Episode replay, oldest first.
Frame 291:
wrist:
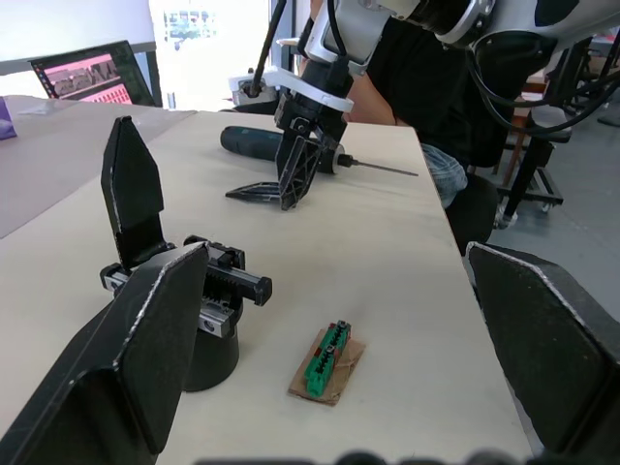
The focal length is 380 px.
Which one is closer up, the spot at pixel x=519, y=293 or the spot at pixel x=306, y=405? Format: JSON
{"value": "spot at pixel x=519, y=293"}
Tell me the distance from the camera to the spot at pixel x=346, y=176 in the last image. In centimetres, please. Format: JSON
{"value_cm": 47.3}
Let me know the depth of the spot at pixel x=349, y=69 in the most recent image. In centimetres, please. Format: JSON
{"value_cm": 35.5}
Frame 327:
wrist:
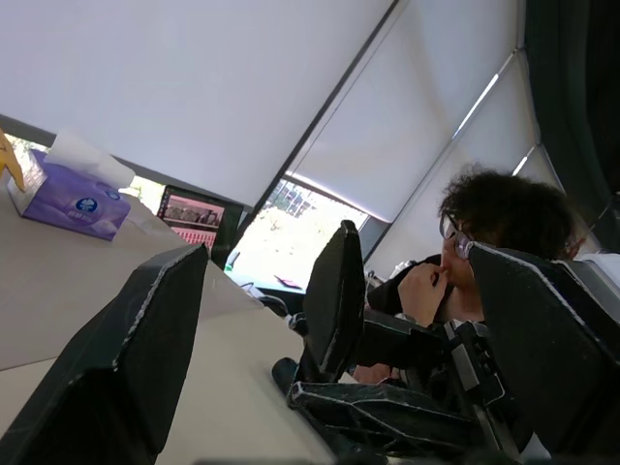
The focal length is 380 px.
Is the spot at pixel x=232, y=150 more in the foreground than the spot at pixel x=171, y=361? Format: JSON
{"value": false}
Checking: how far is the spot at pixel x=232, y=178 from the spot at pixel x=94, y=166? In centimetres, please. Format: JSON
{"value_cm": 64.0}
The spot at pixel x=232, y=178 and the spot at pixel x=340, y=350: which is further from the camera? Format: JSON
{"value": "spot at pixel x=232, y=178"}
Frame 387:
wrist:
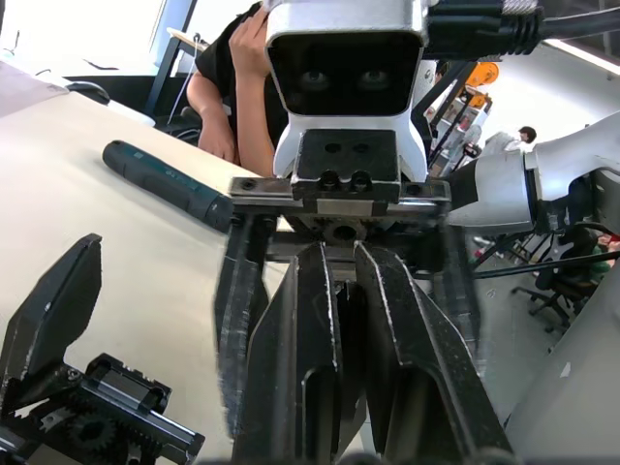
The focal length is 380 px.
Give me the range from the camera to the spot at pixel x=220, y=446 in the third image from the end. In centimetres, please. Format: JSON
{"value_cm": 18.4}
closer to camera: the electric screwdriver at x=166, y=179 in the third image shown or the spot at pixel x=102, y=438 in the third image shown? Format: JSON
{"value": "spot at pixel x=102, y=438 in the third image shown"}
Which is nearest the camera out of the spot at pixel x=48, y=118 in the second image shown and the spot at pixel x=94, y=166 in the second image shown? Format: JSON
{"value": "spot at pixel x=94, y=166 in the second image shown"}
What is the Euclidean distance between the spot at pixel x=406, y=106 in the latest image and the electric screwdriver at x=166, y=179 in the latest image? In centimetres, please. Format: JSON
{"value_cm": 37.1}
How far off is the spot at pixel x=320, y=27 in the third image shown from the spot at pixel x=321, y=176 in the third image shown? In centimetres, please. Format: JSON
{"value_cm": 4.3}
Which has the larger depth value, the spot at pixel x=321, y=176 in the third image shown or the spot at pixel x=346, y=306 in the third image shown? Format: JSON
{"value": "spot at pixel x=321, y=176 in the third image shown"}
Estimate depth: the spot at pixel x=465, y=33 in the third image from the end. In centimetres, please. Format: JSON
{"value_cm": 31.0}
